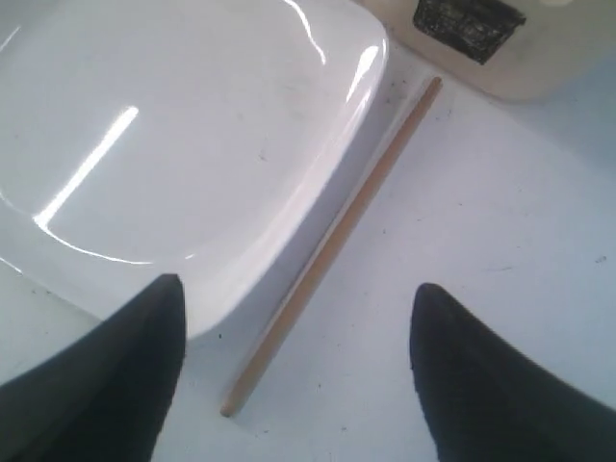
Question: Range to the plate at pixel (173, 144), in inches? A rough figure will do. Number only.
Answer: 11

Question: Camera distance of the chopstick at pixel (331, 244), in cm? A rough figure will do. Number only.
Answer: 27

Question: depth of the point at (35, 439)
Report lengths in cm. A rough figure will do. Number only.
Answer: 6

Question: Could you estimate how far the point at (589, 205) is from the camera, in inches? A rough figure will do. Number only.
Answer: 11

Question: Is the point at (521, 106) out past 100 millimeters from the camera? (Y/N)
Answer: Y

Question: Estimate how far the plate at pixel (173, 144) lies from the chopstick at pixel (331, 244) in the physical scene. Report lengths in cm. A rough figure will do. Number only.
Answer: 11

